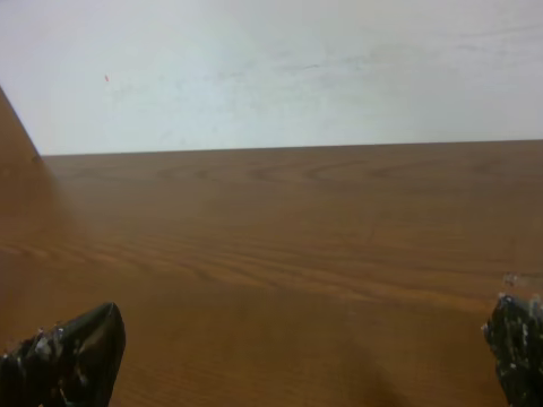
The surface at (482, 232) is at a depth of 14 inches.
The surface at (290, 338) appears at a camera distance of 12 inches.
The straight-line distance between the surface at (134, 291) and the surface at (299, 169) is 12 inches.
